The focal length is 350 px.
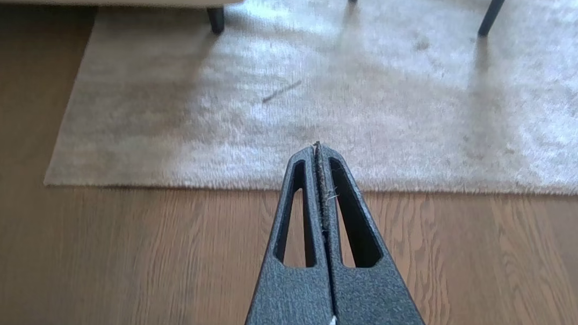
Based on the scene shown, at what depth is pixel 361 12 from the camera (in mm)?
977

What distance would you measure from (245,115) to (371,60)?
0.360 m

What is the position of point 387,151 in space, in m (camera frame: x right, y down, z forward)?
(0.224, -0.025, 0.791)

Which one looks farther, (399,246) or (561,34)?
(561,34)

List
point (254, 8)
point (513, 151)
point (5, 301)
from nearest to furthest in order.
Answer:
point (5, 301), point (513, 151), point (254, 8)

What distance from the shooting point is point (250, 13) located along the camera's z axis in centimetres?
96.3

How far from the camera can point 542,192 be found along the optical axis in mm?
762

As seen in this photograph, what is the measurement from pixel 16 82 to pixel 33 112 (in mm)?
110

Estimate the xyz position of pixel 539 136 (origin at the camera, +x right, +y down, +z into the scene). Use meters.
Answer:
(0.594, -0.062, 0.821)

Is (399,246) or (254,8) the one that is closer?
(399,246)

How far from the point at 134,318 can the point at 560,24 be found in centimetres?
129.5

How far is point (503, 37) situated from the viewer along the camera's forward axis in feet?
3.120

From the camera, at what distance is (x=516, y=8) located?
100.1 centimetres

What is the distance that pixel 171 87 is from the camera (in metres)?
0.851

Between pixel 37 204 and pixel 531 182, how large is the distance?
3.536 ft

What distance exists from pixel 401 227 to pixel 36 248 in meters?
0.746

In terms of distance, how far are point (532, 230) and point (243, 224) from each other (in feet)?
2.007

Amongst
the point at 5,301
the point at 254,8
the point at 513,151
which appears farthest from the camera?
the point at 254,8

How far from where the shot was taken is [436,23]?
966mm

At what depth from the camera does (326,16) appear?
3.174 feet

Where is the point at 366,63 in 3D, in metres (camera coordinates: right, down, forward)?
(0.198, -0.253, 0.898)

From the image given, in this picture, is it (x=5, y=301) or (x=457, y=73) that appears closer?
(x=5, y=301)

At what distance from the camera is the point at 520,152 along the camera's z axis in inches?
31.53
